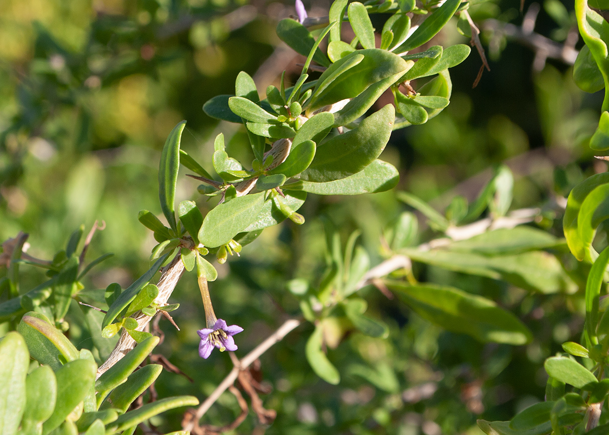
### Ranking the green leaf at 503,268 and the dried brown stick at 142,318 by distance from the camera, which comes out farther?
The green leaf.

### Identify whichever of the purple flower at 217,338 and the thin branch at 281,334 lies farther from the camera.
The thin branch.

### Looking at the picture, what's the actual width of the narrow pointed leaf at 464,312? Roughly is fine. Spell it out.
Twelve millimetres.

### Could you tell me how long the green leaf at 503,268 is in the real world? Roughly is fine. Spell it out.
Fifty-four millimetres.

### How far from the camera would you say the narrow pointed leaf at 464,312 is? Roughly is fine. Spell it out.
Two hundred two millimetres.

